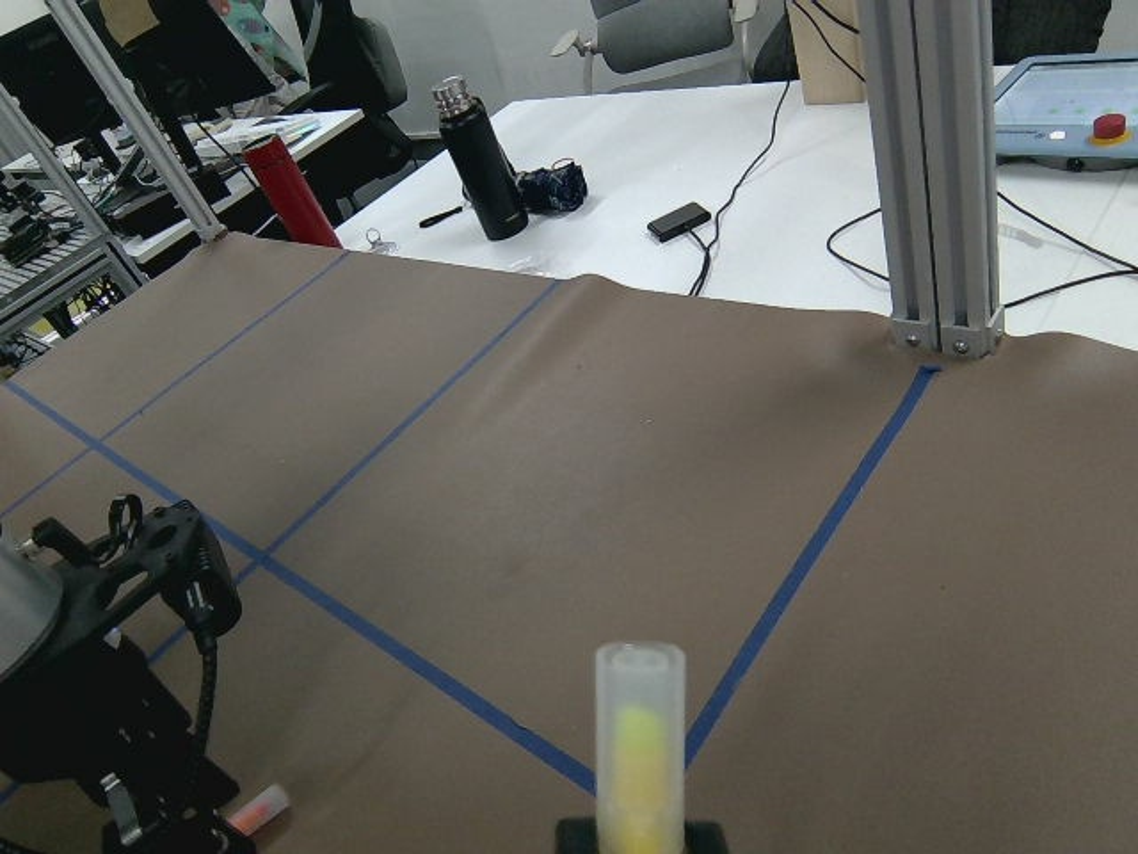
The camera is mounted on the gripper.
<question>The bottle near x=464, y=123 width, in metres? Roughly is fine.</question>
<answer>0.07</answer>
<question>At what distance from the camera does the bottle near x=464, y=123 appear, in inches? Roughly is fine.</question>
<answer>44</answer>
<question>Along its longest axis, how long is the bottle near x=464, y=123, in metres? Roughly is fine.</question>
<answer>0.23</answer>
